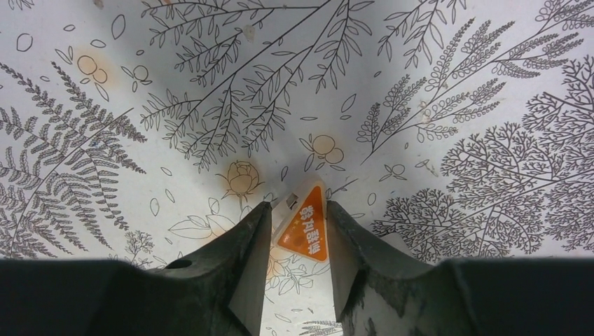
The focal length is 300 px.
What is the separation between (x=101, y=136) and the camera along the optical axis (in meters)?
0.148

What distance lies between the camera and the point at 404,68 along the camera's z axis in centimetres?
12.0

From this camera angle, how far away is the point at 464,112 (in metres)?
0.125

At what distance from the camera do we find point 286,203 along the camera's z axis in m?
0.157

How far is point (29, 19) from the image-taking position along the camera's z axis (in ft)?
0.408

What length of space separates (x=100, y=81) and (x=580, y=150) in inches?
8.35

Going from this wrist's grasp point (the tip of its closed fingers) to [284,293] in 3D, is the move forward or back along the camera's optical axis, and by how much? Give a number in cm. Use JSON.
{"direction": "forward", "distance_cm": 4.2}

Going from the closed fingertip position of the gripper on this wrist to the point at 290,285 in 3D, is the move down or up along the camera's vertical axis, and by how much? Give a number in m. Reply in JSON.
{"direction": "down", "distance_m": 0.053}

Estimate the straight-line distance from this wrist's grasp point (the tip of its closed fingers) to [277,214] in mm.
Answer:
17

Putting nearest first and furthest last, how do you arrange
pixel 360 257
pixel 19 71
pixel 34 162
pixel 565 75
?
pixel 360 257, pixel 565 75, pixel 19 71, pixel 34 162

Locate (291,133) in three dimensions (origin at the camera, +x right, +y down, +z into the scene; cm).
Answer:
(-0.4, -1.7, 13.8)

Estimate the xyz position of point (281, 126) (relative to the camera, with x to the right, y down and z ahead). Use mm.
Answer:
(-8, -20, 137)

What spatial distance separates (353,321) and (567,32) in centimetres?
12.5

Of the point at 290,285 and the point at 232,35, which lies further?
the point at 290,285

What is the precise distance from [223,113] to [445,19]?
0.316 feet

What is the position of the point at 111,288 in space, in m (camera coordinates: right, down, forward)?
(-0.020, 0.013, 0.032)

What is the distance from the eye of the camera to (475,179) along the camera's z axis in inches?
5.50

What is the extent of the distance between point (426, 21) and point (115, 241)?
7.89 inches

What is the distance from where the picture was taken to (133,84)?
134 mm

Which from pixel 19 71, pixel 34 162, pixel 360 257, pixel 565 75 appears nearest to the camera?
pixel 360 257

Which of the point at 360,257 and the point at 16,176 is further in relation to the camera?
the point at 16,176

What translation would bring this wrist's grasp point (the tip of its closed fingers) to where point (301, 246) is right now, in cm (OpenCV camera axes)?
(0.2, 2.1, 1.1)

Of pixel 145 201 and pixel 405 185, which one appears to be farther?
pixel 145 201

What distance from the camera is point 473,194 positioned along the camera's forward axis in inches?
5.66

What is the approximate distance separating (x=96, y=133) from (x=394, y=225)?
0.513 ft

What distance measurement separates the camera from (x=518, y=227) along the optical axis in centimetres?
15.0

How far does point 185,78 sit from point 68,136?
0.073m
